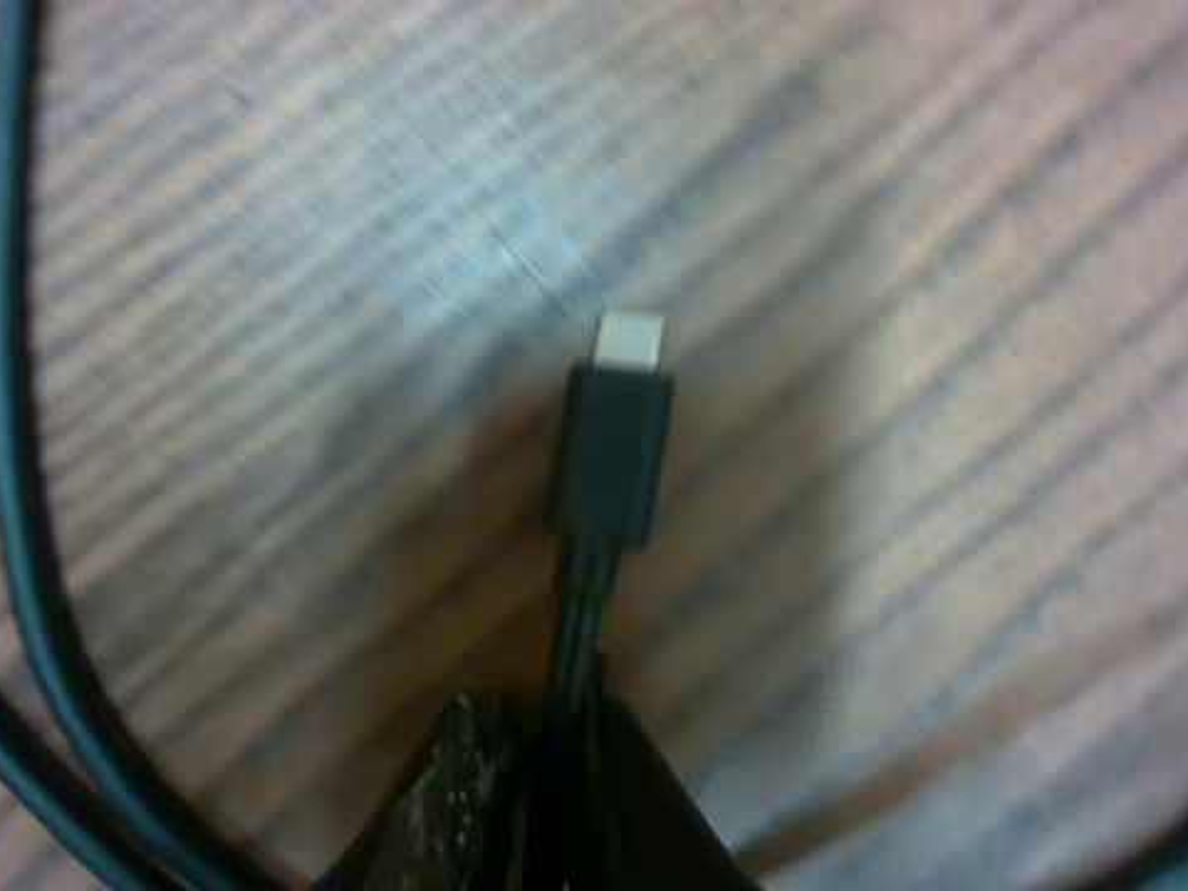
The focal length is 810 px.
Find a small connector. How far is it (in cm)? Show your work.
Pixel: (619, 392)
Opposite edges: (595, 544), (633, 312)
Apparent size = √((633 − 595)² + (544 − 312)²) = 235 px
Real size ≈ 2.8 cm
Distance from the camera = focal length × real size / apparent size = 810 × 2.8 / 235 = 9.7 cm
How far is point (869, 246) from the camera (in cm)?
9.8
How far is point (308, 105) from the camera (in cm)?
9.6
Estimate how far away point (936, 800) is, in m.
0.10
